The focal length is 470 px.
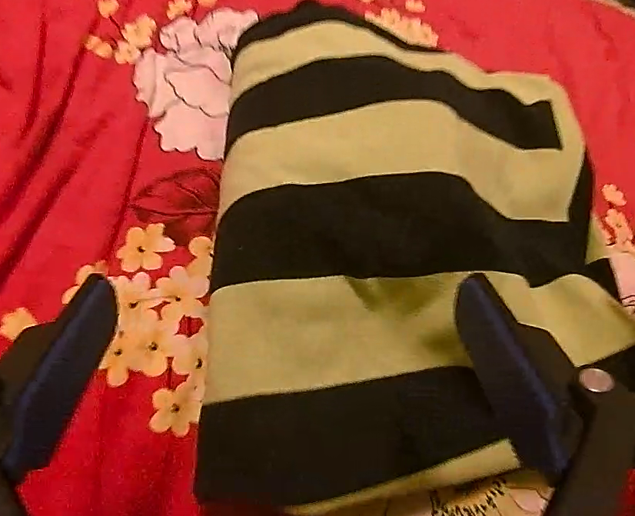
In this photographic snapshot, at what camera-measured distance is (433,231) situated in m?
0.18

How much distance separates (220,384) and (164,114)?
178mm

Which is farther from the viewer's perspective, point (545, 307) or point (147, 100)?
point (147, 100)

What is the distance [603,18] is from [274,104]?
1.851 ft

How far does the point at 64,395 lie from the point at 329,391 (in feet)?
0.32

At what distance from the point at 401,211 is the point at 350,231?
0.02m

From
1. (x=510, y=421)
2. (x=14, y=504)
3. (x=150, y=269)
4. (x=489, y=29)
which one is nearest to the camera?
(x=14, y=504)

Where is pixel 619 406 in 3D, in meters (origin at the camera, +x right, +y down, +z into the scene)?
(0.056, 0.031, 0.073)

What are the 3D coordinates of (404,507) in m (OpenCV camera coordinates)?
(0.040, 0.115, 0.192)

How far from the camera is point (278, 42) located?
24.5 cm

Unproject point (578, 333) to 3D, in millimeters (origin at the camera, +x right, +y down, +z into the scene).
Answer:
(109, 36, 176)

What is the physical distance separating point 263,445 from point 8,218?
0.534 feet

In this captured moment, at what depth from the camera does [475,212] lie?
18.4cm

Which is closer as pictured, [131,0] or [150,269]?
[150,269]

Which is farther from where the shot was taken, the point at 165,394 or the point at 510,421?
the point at 165,394

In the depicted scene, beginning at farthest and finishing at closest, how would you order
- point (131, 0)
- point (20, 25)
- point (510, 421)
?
point (131, 0) > point (20, 25) > point (510, 421)

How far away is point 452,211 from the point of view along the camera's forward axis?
17.9 cm

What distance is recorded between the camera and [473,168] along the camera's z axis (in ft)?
0.65

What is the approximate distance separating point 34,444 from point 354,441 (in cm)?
11.4

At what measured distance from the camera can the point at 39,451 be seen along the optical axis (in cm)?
7.2

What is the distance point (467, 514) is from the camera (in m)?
0.19

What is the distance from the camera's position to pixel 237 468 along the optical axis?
147 mm

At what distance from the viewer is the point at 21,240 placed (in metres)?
0.20
